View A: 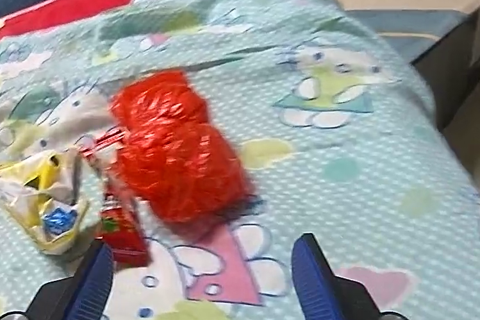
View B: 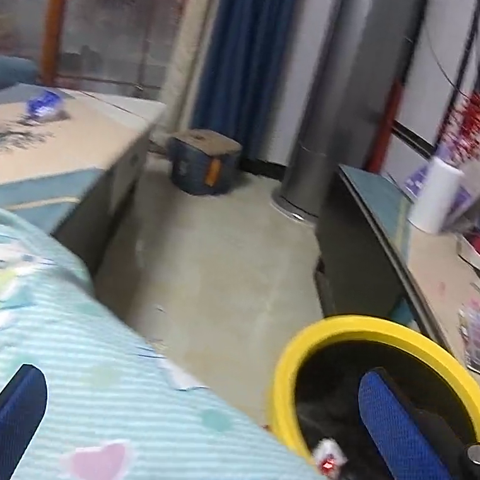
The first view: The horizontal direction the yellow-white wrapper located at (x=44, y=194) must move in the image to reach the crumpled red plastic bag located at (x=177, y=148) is right.
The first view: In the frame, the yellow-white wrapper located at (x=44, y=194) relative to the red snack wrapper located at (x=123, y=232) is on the left.
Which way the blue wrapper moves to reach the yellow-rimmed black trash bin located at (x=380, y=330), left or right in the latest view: right.
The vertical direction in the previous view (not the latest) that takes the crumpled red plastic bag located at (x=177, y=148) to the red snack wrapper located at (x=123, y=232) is down.
